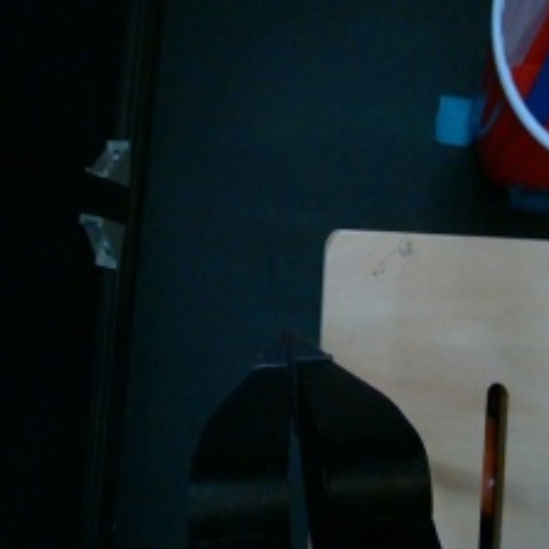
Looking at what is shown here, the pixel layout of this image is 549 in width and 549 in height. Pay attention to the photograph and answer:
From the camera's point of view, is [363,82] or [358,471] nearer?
[358,471]

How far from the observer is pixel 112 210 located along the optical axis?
1.116ft

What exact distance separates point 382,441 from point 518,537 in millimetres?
134

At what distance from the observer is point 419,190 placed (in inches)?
11.78

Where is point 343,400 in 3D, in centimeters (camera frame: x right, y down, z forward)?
(1.7, 2.3, 9.2)

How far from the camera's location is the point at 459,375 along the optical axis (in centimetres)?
17.1

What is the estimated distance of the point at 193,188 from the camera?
343 mm

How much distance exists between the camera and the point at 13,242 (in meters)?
0.270

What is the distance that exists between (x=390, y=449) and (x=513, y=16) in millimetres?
213

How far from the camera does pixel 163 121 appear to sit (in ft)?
1.157

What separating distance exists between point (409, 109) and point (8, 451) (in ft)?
1.207

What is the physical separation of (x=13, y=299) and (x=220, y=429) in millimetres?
262

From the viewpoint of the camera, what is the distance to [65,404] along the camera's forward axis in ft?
1.076

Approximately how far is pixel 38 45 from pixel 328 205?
230mm

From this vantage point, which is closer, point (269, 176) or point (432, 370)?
point (432, 370)

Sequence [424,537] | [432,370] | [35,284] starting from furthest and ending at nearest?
[35,284], [432,370], [424,537]

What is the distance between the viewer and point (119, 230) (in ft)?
1.132

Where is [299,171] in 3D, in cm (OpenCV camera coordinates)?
(2.0, -6.4, 32.2)

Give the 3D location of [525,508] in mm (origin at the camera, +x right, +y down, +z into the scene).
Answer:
(108, 75, 161)

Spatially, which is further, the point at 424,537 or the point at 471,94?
the point at 471,94

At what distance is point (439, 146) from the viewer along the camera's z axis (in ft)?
0.976

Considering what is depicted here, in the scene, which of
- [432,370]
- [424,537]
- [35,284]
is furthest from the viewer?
[35,284]

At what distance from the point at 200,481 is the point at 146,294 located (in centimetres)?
29.9
